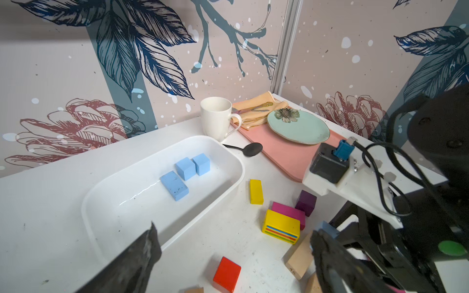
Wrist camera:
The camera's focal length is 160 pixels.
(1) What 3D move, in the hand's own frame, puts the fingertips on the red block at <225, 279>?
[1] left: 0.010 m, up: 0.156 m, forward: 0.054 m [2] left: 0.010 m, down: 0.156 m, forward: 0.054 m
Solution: 2
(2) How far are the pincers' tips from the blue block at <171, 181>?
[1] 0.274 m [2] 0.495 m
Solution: 1
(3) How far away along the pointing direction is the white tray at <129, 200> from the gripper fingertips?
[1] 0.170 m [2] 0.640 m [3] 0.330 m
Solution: 1
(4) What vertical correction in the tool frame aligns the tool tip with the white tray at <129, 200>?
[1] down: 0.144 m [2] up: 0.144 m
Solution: 1
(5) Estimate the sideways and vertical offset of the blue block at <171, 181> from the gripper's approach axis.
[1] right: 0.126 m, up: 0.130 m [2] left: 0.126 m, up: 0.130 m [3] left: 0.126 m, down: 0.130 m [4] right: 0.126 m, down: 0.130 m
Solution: 3
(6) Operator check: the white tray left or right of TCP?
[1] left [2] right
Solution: 1
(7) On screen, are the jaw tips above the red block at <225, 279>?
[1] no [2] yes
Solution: 2
